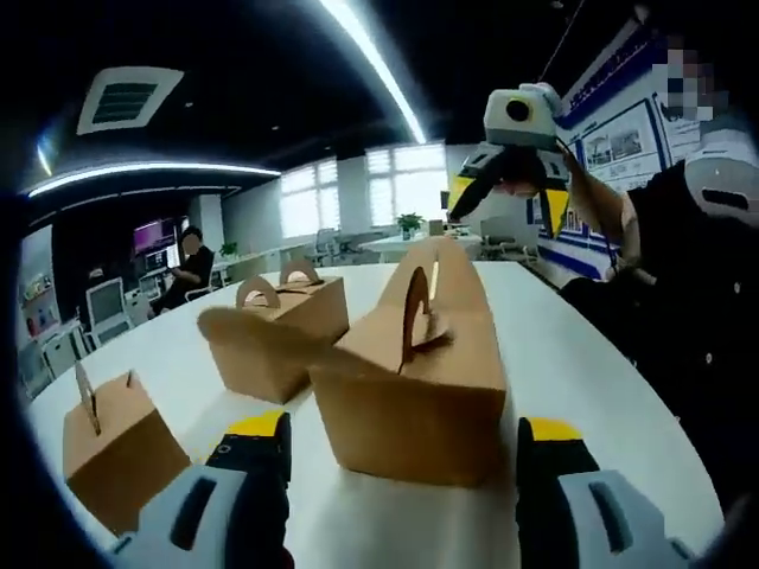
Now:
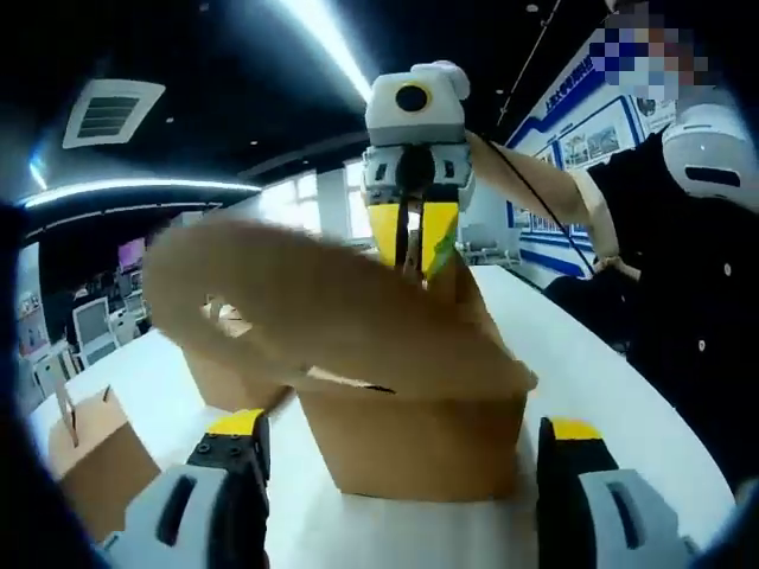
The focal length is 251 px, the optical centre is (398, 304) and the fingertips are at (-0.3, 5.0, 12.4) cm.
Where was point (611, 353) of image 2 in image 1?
[620, 359]
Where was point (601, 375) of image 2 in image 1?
[609, 378]
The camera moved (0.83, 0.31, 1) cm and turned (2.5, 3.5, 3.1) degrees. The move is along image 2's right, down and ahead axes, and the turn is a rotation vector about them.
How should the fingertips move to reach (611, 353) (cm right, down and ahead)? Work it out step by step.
Match in image 1: (620, 359)
Lens distortion: too large to triangulate
Depth ≈ 21.0 cm
Right of the camera ≈ 24.9 cm
Down from the camera ≈ 5.8 cm
Offset = (right, down, depth) − fingertips = (24.9, 5.8, 21.0) − (-0.3, 5.0, 12.4) = (25.2, 0.8, 8.6) cm
Between the fingers? no
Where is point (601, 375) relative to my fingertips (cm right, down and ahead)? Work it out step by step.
Match in image 1: (609, 378)
Lens distortion: too large to triangulate
Depth ≈ 18.3 cm
Right of the camera ≈ 20.5 cm
Down from the camera ≈ 7.2 cm
Offset = (right, down, depth) − fingertips = (20.5, 7.2, 18.3) − (-0.3, 5.0, 12.4) = (20.8, 2.2, 5.9) cm
Between the fingers? no
